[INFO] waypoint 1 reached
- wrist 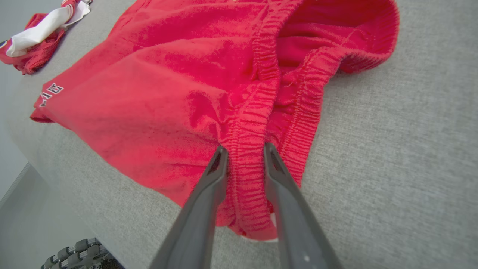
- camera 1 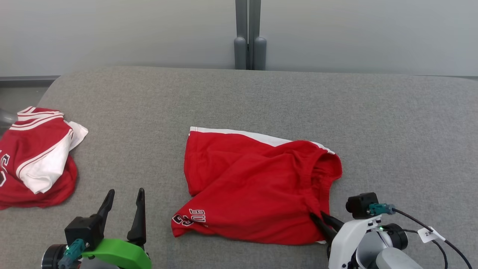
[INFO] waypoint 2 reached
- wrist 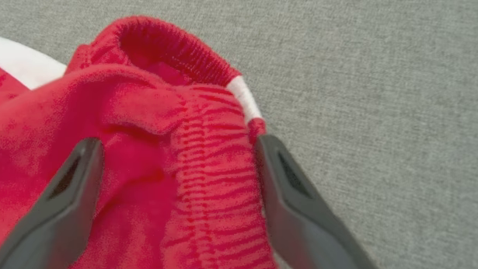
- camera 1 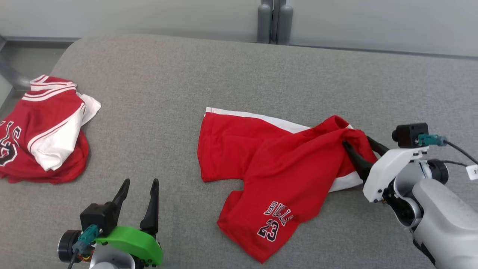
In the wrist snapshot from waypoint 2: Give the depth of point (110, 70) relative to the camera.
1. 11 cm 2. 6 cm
1.
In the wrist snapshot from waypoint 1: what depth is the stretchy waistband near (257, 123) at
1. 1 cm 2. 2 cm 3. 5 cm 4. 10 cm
4.
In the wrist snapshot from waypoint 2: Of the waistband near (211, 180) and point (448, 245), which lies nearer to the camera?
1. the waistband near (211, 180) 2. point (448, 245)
1.
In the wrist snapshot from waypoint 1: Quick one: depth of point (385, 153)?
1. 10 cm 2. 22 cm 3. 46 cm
1.
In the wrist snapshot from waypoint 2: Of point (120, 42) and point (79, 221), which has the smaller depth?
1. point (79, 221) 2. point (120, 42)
1.
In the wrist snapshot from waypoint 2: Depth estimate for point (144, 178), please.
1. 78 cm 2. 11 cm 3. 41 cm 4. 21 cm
2.
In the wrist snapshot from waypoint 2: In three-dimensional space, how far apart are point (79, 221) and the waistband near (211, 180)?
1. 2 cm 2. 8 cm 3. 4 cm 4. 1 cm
3.
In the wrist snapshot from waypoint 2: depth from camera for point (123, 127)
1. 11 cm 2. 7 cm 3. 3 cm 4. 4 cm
1.
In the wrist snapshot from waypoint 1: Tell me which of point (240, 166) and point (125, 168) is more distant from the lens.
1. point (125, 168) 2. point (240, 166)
1.
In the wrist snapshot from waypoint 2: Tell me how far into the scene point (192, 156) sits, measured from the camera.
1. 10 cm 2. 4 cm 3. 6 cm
1.
